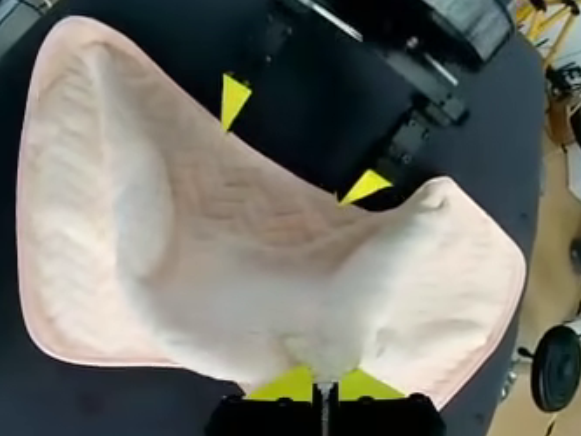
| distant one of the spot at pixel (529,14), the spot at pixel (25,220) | The spot at pixel (529,14) |
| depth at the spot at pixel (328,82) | 386 mm |
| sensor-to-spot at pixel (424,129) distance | 224 mm |
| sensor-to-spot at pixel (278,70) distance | 371 mm |
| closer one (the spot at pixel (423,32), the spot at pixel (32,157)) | The spot at pixel (423,32) |
